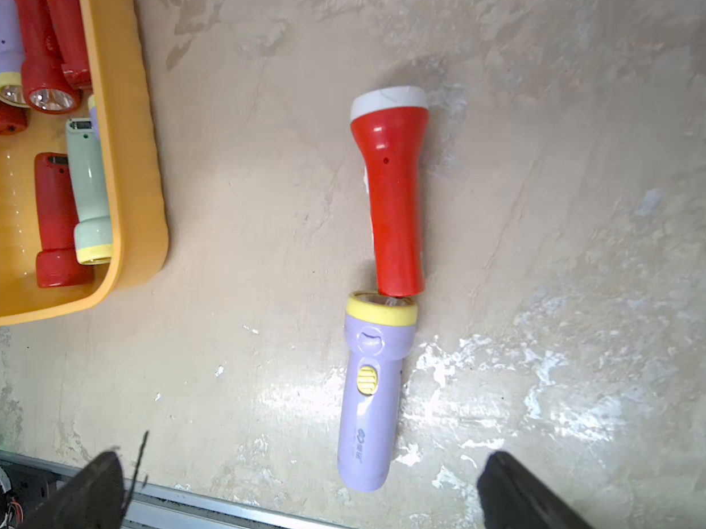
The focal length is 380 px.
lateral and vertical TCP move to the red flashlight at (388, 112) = Right by 0.05 metres; up by 0.06 metres
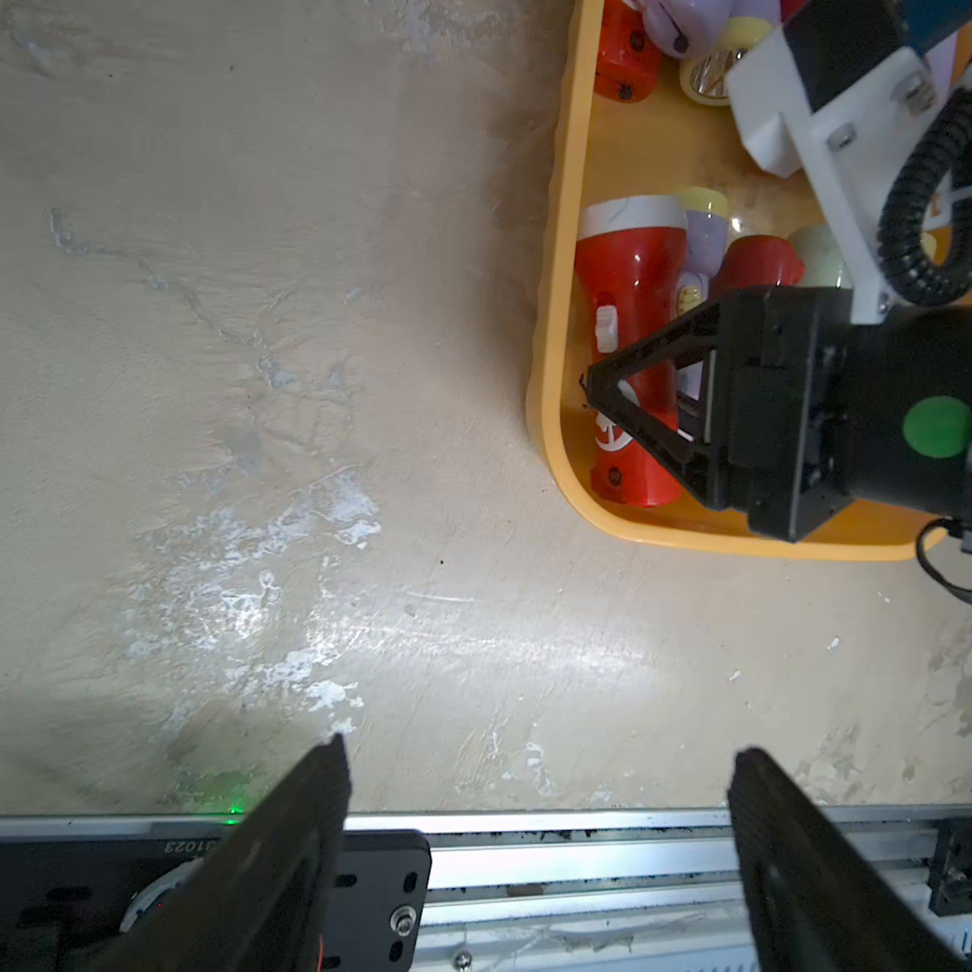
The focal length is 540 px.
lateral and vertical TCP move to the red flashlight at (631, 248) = Right by 0.04 metres; up by 0.06 metres
